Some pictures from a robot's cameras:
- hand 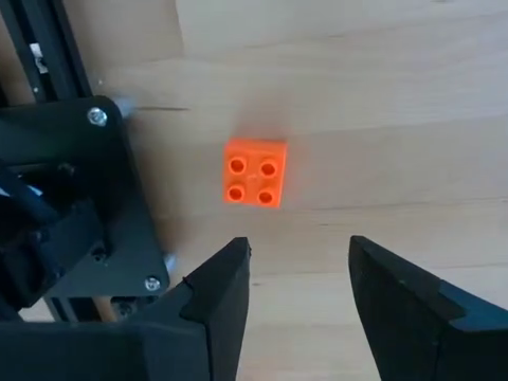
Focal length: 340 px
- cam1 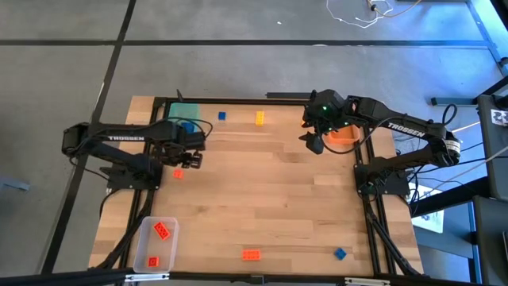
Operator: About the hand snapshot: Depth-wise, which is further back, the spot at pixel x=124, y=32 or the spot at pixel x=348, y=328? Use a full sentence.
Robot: From the camera's viewpoint, the farther of the spot at pixel x=124, y=32 and the spot at pixel x=348, y=328 is the spot at pixel x=348, y=328.
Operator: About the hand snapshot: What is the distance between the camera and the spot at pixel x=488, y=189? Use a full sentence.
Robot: Relative to the camera, the spot at pixel x=488, y=189 sits at a depth of 7.5 inches.
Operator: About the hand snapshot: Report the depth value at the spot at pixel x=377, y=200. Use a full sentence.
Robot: The photo places the spot at pixel x=377, y=200 at a depth of 8.0 inches.
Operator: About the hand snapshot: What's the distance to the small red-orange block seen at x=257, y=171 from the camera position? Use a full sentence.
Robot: The small red-orange block seen at x=257, y=171 sits 7.3 inches from the camera.
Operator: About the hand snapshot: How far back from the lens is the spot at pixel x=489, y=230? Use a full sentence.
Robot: The spot at pixel x=489, y=230 lies at roughly 7.9 inches from the camera.
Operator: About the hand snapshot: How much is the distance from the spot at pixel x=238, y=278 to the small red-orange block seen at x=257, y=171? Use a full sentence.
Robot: The estimated distance from the small red-orange block seen at x=257, y=171 to the spot at pixel x=238, y=278 is 4.1 inches.
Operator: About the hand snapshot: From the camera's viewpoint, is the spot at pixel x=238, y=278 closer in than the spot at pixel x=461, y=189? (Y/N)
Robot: Y
